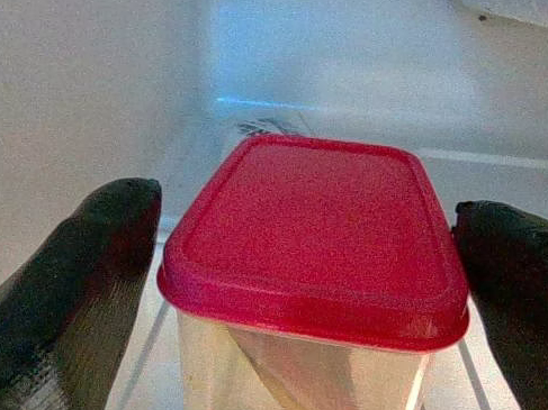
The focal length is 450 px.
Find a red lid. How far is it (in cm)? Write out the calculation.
Pixel: (313, 230)
Opposite edges: (181, 221), (457, 256)
Span in pixels = √((457 - 181)² + (256 - 221)²) = 278 px
True span ≈ 5.8 cm
Distance = focal length · true span / span in pixels = 450 · 5.8 / 278 = 9.4 cm
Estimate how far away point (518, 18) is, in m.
0.214
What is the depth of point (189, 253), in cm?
8.7
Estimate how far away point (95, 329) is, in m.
0.066
